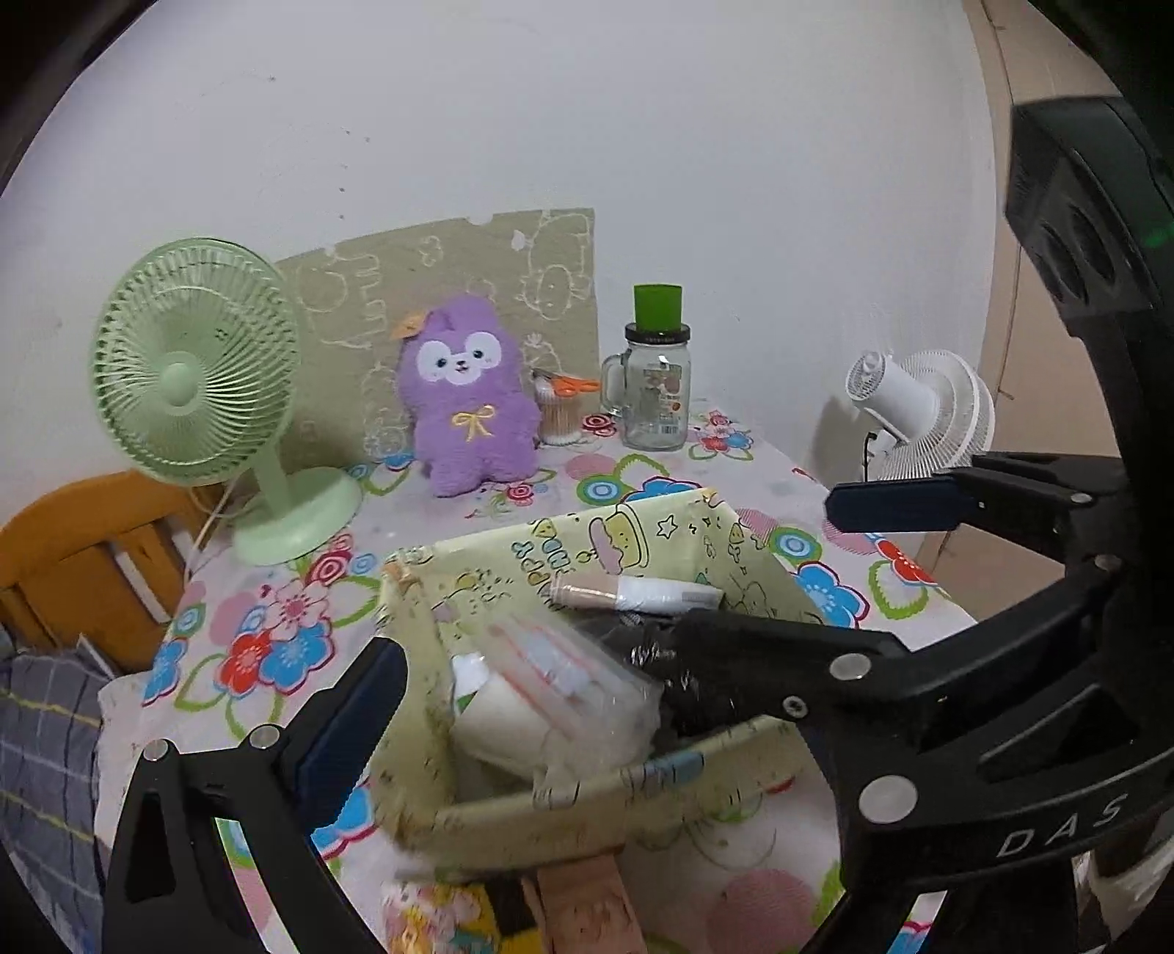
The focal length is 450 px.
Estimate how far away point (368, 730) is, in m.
0.083
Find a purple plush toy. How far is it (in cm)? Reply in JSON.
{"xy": [466, 396], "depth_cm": 43.5}
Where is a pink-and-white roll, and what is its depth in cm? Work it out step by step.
Location: (631, 591)
Edges: (549, 588), (721, 602)
Apparent size = sqrt((721 - 549)**2 + (602 - 588)**2) = 173 px
Real size ~ 9.7 cm
Depth = focal length * real size / apparent size = 450 * 9.7 / 173 = 25.2 cm
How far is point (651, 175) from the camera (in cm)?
46.2
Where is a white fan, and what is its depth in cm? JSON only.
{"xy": [917, 411], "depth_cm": 58.4}
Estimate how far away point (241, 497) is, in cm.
47.9
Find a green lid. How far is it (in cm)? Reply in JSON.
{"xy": [658, 308], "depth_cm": 43.5}
